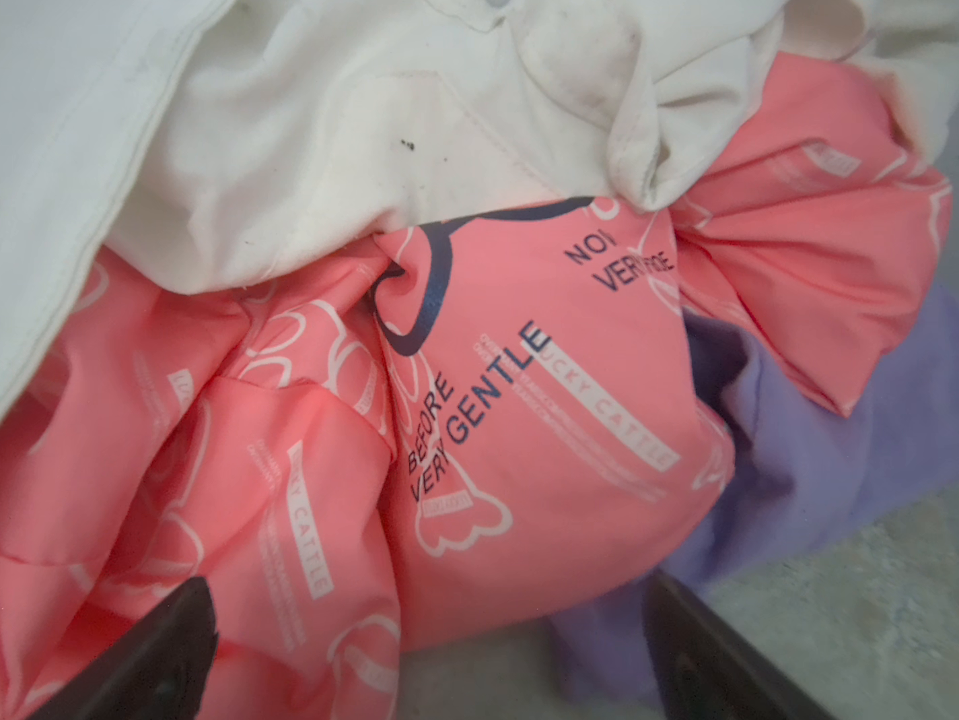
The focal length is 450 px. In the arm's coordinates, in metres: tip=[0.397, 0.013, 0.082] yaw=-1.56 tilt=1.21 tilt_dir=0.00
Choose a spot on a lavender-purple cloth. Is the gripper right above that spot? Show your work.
Lavender-purple cloth: pixel (825, 471)
Where the gripper would land: (424, 668)
Offset right in the image ≈ 0.125 m
Offset up in the image ≈ 0.041 m
Image right, in the arm's axes = (cos(yaw), sin(yaw)) = (cos(-1.56), sin(-1.56)) = (0.011, -1.000)
Image up, in the arm's axes = (-sin(yaw), cos(yaw)) = (1.000, 0.011)
Move = offset right · image right + offset up · image up = 0.125 · (0.011, -1.000) + 0.041 · (1.000, 0.011) = (0.042, -0.125) m
Target = tip + move = (0.397, 0.013) + (0.042, -0.125) = (0.439, -0.112) m
Length of the move = √(0.042² + (-0.125)²) = 0.132 m
Lined up (within 0.02 m)? 0.132 ≥ 0.02, so no
